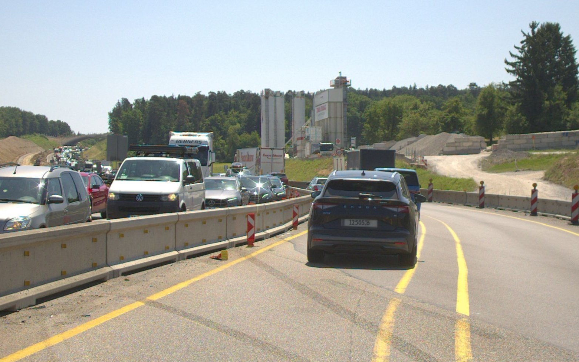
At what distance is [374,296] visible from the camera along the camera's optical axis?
51.9ft

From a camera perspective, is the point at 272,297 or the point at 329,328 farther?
the point at 272,297

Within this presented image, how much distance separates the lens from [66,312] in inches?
529

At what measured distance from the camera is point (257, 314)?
44.2 ft

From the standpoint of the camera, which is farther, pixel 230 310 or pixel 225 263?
pixel 225 263

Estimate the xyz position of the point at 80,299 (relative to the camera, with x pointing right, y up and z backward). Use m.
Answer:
(-2.44, -1.37, -14.86)

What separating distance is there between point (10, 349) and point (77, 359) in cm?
89

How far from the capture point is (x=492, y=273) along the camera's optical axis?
20725 mm

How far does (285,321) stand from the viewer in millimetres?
12940

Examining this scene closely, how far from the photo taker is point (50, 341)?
36.3 ft

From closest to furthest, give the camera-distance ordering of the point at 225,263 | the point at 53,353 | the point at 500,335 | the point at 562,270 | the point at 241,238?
the point at 53,353
the point at 500,335
the point at 225,263
the point at 562,270
the point at 241,238

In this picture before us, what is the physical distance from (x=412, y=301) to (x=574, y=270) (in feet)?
25.7

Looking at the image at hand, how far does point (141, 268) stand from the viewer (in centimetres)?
1852

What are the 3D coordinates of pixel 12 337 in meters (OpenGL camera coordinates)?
(-2.45, -1.38, -11.22)

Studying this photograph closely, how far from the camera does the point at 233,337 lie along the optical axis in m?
11.6

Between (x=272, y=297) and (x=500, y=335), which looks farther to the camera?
(x=272, y=297)

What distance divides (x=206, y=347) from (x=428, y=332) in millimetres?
2417

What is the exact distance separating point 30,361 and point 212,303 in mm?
4811

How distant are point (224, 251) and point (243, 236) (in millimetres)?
2039

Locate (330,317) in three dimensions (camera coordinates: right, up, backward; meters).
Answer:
(0.43, -1.43, -13.37)

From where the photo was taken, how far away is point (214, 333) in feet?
39.0

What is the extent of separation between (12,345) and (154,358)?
4.56 ft

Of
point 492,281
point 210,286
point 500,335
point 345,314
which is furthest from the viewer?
point 492,281
